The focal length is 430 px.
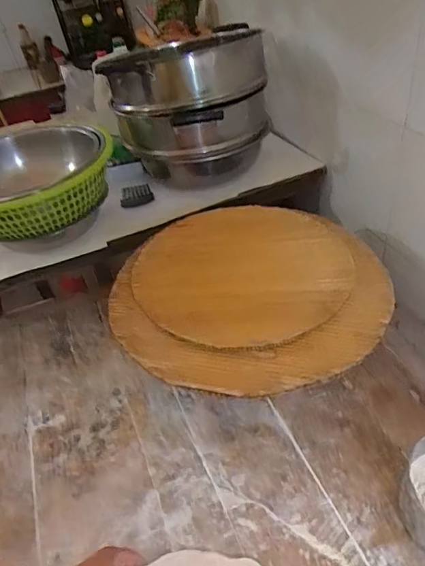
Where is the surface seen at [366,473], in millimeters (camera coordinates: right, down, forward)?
(220, 273, 612)

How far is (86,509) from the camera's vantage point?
2.014ft

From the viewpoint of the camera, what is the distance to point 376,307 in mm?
636

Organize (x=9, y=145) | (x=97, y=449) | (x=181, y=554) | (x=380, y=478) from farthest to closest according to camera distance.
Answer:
(x=9, y=145) > (x=97, y=449) > (x=380, y=478) > (x=181, y=554)

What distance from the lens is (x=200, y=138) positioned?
0.885 meters

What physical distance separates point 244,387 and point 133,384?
28.3cm

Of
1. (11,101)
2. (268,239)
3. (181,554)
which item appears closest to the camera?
(181,554)

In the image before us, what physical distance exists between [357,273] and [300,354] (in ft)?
0.632

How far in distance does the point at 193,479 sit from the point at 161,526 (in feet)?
0.244

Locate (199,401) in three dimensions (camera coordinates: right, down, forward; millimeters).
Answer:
(-21, 200, 720)

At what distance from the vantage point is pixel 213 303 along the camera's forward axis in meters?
0.661

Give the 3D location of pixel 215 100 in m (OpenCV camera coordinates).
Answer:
(0.006, -0.356, 0.834)

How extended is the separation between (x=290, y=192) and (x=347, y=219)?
0.507ft

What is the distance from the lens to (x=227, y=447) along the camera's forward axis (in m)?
0.659

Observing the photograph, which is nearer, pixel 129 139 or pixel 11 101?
pixel 129 139

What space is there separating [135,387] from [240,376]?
0.270 m

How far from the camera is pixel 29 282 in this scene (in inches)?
35.13

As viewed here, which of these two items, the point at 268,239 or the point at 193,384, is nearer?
the point at 193,384

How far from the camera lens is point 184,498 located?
609mm

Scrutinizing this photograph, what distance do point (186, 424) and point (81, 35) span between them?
2038 mm

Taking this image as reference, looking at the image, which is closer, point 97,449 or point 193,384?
point 193,384

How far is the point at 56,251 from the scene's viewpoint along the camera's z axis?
0.895m

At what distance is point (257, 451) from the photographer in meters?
0.654
